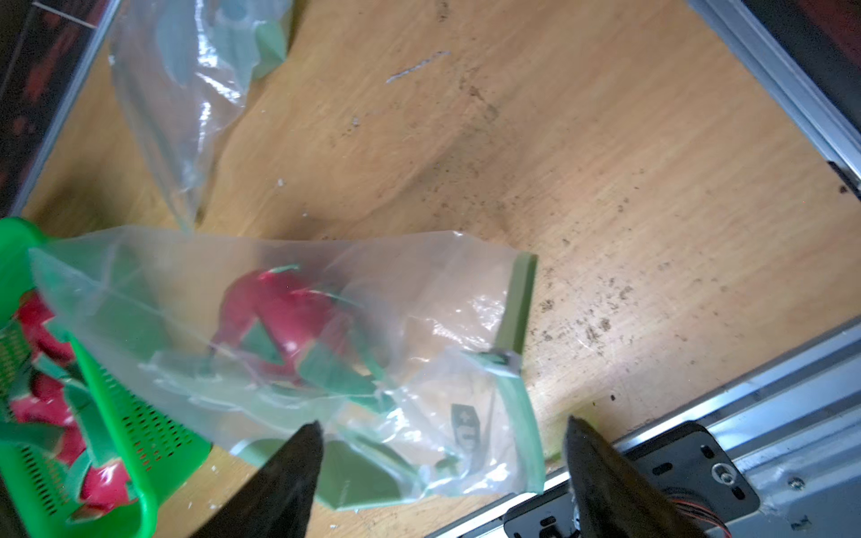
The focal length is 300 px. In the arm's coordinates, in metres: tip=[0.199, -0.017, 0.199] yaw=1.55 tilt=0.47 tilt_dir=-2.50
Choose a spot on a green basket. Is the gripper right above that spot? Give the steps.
Green basket: at (163, 453)
Spot straight below the gripper: (499, 304)
Offset right in the image ≈ -0.376 m
Offset up in the image ≈ -0.179 m
Image right, in the arm's axes = (cos(yaw), sin(yaw)) = (cos(1.55), sin(1.55)) = (0.021, 1.000)
Image up, in the arm's axes = (-sin(yaw), cos(yaw)) = (-1.000, 0.021)
Move = offset right * image right + offset up * image up = -0.376 * (0.021, 1.000) + (-0.179) * (-1.000, 0.021) = (0.171, -0.380) m
New position = tip + move = (0.199, -0.017) + (0.171, -0.380) = (0.370, -0.397) m
Length of the move = sqrt(0.171^2 + (-0.380)^2) = 0.417 m
Lined up (within 0.02 m)? 0.417 >= 0.02, so no
